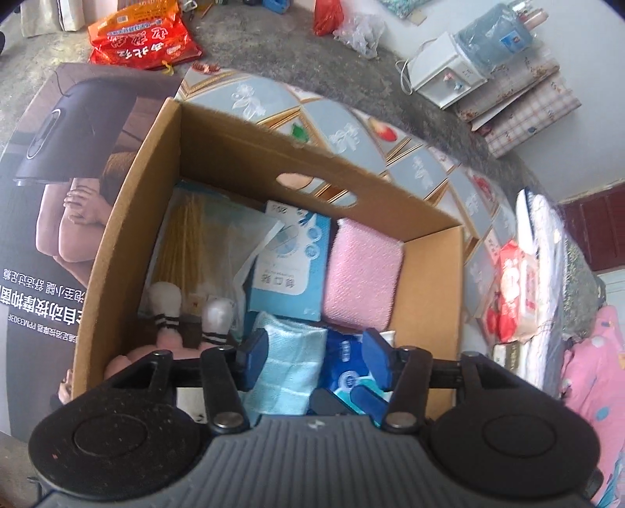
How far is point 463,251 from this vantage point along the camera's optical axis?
0.837 ft

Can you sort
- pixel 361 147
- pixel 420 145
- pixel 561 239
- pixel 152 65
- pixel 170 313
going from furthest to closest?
pixel 152 65 → pixel 561 239 → pixel 420 145 → pixel 361 147 → pixel 170 313

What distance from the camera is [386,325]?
0.304 metres

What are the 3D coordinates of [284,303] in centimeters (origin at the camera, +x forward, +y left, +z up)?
(26.2, 2.7, -3.3)

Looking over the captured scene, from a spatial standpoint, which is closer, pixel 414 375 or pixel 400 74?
pixel 414 375

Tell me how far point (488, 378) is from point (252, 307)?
0.204m

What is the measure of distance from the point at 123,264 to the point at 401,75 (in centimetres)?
162.6

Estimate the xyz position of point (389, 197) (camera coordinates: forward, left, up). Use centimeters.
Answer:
(25.0, -6.7, 6.3)

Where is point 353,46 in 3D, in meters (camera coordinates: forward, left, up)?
(1.119, -0.191, 1.084)

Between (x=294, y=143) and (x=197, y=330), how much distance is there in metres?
0.157

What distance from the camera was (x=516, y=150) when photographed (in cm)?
173.4

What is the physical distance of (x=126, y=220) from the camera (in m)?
0.141

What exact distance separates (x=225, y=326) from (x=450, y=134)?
158.5 centimetres

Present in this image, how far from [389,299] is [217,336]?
184 mm

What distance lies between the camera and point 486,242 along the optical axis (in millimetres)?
488

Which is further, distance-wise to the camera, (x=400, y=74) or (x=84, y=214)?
(x=400, y=74)

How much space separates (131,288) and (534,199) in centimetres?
74.4

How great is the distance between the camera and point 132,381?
0.074m

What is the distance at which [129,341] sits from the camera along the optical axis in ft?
0.621

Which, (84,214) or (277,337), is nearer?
(277,337)

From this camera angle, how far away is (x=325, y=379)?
0.248 metres

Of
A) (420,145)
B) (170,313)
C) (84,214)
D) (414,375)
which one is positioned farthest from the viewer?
(420,145)

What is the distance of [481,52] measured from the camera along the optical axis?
94.1 cm
